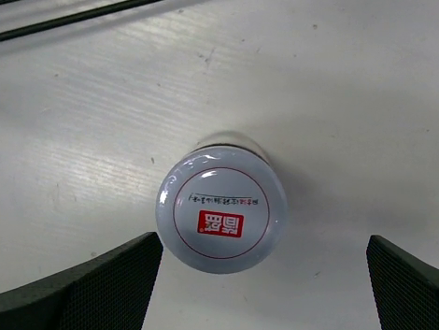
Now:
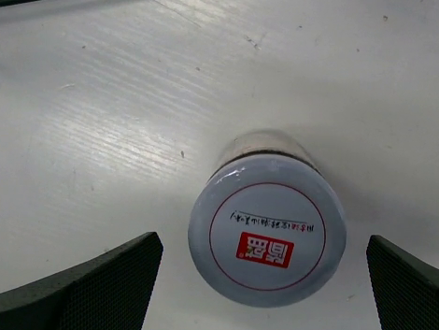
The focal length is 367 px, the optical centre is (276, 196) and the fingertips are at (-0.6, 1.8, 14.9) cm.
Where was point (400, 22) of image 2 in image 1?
[328, 29]
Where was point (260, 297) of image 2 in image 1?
[222, 265]
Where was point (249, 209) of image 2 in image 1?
[203, 191]
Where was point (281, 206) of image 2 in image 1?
[229, 185]
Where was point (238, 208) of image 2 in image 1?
[194, 191]
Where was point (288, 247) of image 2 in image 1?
[239, 219]
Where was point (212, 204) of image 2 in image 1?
[172, 189]
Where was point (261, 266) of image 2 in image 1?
[219, 238]
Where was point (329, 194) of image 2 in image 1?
[268, 173]
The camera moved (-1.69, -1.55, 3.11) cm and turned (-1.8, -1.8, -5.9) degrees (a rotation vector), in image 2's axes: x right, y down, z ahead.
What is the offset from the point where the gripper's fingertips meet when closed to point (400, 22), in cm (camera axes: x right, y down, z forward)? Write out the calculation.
In image 1: (328, 29)
Lens distortion: small
Corrected for the turn = (328, 29) rotated by (1.8, 1.8, 5.9) degrees = (359, 21)
Shift in x = 359 - 400 = -41 px
Pixels from centre = 359 - 276 = 83 px
Depth = (focal length * move right - pixels from centre * move ahead) / shift = (367 * (-1.69) - 83 * 3.11) / (-41) = (-620.23 - 258.13) / (-41) = -878.36 / (-41) = 21.4 cm
Right of the camera = (x - centre x) * depth / focal length = (400 - 276) * 21.4 / 367 = 7.2 cm
Down from the camera = (y - centre y) * depth / focal length = (22 - 196) * 21.4 / 367 = -10.1 cm
From the fingertips = (right, down, depth) - fingertips = (7.2, -10.1, 21.4) - (-0.6, 1.8, 14.9) = (7.8, -11.9, 6.5) cm
Between the fingers? no
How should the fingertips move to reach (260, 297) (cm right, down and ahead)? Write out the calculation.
In image 1: (222, 265)
Lens distortion: small
Corrected for the turn = (222, 265) rotated by (1.8, 1.8, 5.9) degrees = (228, 248)
Shift in y = 248 - 297 = -49 px
Pixels from centre = 248 - 196 = 52 px
Depth = (focal length * move down - pixels from centre * move ahead) / shift = (367 * (-1.55) - 52 * 3.11) / (-49) = (-568.85 - 161.72) / (-49) = -730.57 / (-49) = 14.9 cm
Right of the camera = (x - centre x) * depth / focal length = (260 - 276) * 14.9 / 367 = -0.6 cm
Down from the camera = (y - centre y) * depth / focal length = (297 - 196) * 14.9 / 367 = 4.1 cm
From the fingertips = (right, down, depth) - fingertips = (-0.6, 4.1, 14.9) - (-0.6, 1.8, 14.9) = (0.0, 2.3, 0.0) cm
Between the fingers? maybe
